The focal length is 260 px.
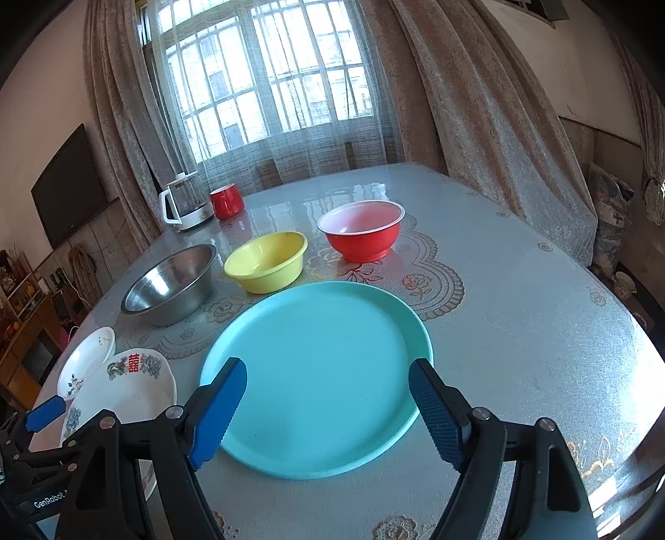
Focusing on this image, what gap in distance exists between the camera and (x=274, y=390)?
0.200 meters

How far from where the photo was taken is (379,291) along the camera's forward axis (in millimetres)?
258

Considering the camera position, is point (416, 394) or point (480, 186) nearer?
point (416, 394)

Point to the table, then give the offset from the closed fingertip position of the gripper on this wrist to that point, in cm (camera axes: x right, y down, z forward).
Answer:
(519, 332), offset (17.6, 0.2, 5.3)

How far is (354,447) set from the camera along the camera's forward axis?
0.147 metres

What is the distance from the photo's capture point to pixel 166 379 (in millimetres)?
186

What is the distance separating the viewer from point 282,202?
666mm

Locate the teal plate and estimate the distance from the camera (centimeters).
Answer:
(320,374), 20.5 centimeters

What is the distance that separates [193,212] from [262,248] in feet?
1.548

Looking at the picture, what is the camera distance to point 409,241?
349mm

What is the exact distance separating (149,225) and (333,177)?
40.99 inches

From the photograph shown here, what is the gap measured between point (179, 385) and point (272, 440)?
128 millimetres

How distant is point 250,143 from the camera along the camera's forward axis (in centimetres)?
101.9

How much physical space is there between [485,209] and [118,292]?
84.2cm

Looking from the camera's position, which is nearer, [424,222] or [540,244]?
[540,244]

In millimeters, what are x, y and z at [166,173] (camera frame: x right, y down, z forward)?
(-755, -552, 935)

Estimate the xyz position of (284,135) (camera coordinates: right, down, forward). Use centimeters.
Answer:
(-18.8, -69.4, 98.1)

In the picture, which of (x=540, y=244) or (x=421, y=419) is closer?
(x=421, y=419)

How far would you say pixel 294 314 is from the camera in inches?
10.76
